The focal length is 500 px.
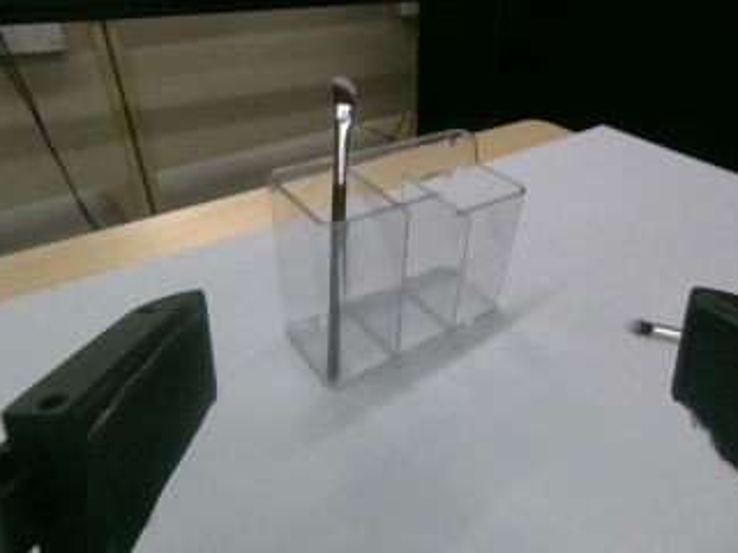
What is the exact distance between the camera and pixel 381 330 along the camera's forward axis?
0.260 m

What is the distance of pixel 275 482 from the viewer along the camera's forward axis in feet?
0.728

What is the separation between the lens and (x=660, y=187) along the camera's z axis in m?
0.468

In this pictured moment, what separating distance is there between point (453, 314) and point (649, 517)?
0.447 feet

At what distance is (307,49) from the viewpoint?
1537 millimetres

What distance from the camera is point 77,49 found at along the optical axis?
1181 mm

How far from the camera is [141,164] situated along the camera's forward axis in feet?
4.598

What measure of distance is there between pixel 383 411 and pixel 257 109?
4.754ft

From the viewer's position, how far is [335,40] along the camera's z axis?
5.170 feet

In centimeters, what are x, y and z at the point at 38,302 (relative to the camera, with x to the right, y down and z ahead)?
(-20.3, 1.6, 31.6)

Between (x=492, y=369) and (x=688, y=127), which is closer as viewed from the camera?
(x=492, y=369)

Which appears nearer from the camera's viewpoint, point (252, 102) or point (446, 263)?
point (446, 263)

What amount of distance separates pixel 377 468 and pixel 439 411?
0.046 meters

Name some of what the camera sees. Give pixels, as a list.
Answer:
- clear organizer (397, 250)

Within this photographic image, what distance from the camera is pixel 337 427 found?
24.6 centimetres

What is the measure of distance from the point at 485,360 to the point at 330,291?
11.0cm

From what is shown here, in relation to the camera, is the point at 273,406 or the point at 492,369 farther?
the point at 492,369

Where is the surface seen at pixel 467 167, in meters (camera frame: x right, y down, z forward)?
(0.059, -0.065, 0.297)
